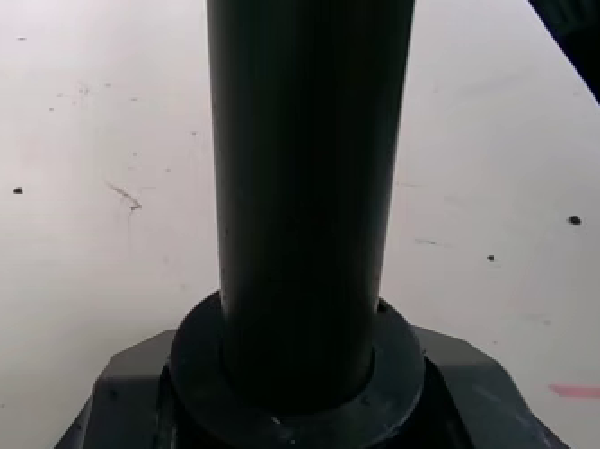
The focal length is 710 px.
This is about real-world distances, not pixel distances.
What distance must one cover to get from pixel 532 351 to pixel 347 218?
0.07m

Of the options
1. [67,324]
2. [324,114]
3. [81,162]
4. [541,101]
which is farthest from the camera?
[541,101]

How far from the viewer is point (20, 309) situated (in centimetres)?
11.3

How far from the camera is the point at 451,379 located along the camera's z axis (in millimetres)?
74

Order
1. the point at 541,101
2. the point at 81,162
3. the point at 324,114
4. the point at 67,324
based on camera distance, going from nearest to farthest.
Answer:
the point at 324,114
the point at 67,324
the point at 81,162
the point at 541,101

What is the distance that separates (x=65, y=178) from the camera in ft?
0.46

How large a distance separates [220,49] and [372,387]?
0.04 m

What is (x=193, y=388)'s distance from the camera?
72 mm

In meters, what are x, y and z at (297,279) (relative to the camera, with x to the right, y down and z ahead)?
(0.000, 0.005, 0.065)

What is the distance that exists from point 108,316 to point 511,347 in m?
0.07

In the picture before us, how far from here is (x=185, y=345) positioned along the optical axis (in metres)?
0.08

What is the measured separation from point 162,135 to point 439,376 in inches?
3.80

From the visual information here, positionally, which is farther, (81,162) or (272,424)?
(81,162)

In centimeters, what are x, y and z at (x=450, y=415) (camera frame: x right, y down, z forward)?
(1.5, 1.9, 7.1)

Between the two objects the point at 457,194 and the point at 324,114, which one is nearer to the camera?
the point at 324,114

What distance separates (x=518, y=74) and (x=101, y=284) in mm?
123

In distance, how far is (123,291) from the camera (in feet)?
0.39

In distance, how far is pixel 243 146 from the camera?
0.203ft

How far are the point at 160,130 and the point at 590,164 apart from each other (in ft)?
0.31

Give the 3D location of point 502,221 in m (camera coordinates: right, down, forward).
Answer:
(0.039, 0.000, 0.142)

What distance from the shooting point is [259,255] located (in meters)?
0.07

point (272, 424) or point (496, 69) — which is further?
point (496, 69)

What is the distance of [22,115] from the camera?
0.504ft
